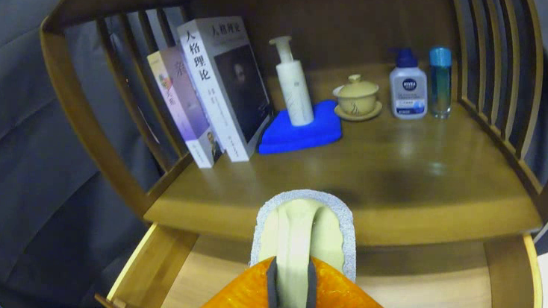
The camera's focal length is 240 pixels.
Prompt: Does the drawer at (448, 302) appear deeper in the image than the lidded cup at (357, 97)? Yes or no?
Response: no

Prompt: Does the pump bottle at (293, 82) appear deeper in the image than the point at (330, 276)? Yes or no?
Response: yes

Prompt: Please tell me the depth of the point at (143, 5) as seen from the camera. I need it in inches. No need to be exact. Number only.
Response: 12

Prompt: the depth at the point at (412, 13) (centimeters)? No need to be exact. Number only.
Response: 32

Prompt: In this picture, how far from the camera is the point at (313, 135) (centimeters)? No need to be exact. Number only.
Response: 37

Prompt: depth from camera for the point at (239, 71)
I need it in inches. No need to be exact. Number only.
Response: 15

